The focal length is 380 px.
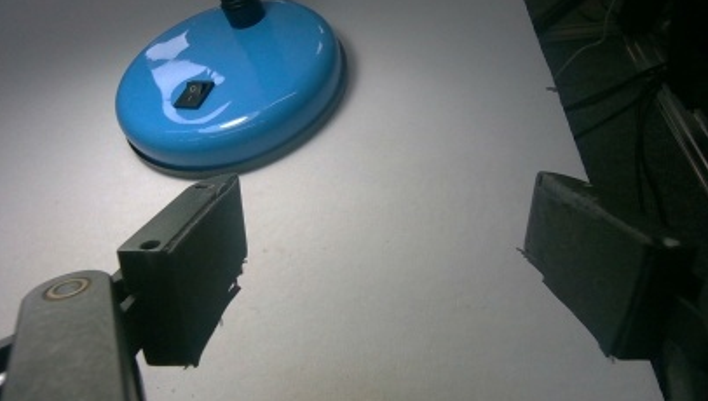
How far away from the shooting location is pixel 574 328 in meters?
0.13

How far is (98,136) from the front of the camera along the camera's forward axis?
0.799 ft

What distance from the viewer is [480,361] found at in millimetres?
132

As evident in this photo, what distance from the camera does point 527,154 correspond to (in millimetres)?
180

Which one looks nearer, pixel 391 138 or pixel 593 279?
pixel 593 279

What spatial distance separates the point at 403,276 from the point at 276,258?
57mm

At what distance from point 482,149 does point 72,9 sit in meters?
0.41

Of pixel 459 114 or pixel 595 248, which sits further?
pixel 459 114

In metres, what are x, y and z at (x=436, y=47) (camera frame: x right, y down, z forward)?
(0.052, -0.096, 0.238)

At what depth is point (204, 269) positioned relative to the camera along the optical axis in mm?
76

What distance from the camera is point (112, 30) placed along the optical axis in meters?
0.33

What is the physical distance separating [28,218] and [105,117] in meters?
0.08

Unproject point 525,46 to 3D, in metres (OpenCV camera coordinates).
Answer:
(0.103, -0.093, 0.225)

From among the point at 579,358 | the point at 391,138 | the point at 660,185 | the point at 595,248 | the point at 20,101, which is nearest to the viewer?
the point at 595,248

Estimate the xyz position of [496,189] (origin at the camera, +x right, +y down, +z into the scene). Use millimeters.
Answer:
(65, -5, 171)

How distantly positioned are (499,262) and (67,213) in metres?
0.22

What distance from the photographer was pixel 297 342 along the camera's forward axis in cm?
14.7

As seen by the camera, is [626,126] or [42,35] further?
[626,126]

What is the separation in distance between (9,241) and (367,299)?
0.647 feet

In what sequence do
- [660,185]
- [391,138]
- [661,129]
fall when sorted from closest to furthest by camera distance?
[391,138], [660,185], [661,129]

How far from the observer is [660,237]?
0.208 feet

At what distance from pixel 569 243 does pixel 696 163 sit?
1191mm

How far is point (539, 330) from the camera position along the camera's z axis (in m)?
0.13
